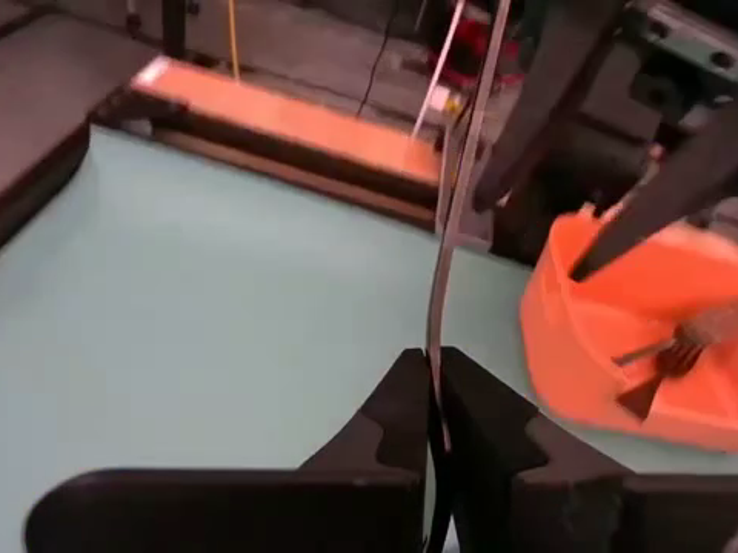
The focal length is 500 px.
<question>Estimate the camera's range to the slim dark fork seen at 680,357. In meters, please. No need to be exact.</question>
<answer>0.40 m</answer>
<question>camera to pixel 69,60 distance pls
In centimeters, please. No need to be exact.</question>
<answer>197 cm</answer>
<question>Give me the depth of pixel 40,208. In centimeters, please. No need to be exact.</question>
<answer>34 cm</answer>
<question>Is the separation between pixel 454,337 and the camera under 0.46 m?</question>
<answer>yes</answer>
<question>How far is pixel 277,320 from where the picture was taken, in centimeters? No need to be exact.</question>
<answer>33 cm</answer>
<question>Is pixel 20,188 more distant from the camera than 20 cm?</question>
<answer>yes</answer>
